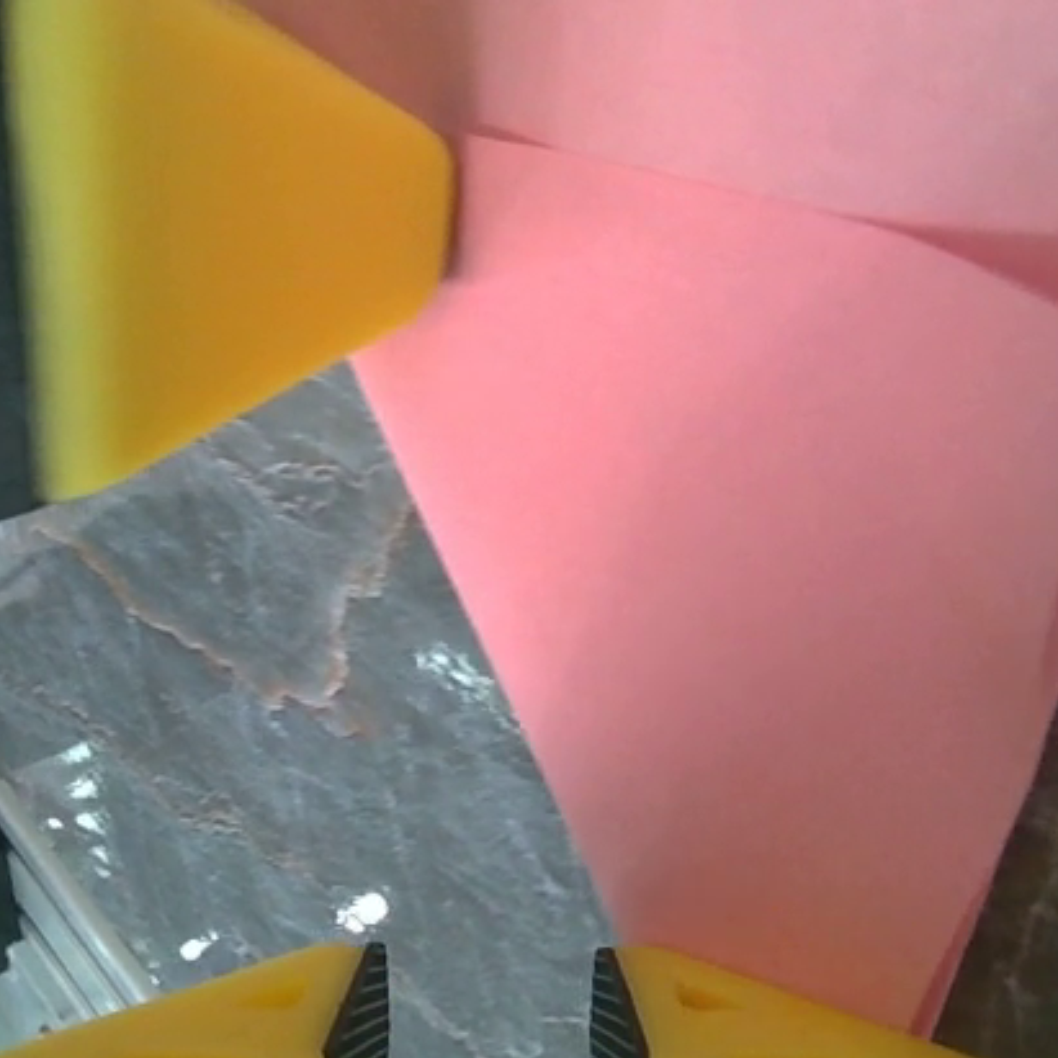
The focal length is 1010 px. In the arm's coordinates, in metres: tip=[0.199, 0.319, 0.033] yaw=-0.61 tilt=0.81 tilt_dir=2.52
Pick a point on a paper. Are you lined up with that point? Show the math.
Paper: at (817, 516)
Where the gripper would land if lowered straight down: (609, 902)
Offset right in the picture ≈ 0.017 m
Offset up in the picture ≈ 0.047 m
Picture right, in the arm's axes = (cos(yaw), sin(yaw)) = (cos(-0.61), sin(-0.61)) = (0.820, -0.573)
Picture up, in the arm's axes = (-sin(yaw), cos(yaw)) = (0.573, 0.820)
Move = offset right × picture right + offset up × picture up = 0.017 × (0.820, -0.573) + 0.047 × (0.573, 0.820) = (0.041, 0.029) m
New position = tip + move = (0.199, 0.319) + (0.041, 0.029) = (0.240, 0.348) m
Distance to move = √(0.041² + 0.029²) = 0.050 m
Lined up (within 0.02 m)? 0.050 ≥ 0.02, so no
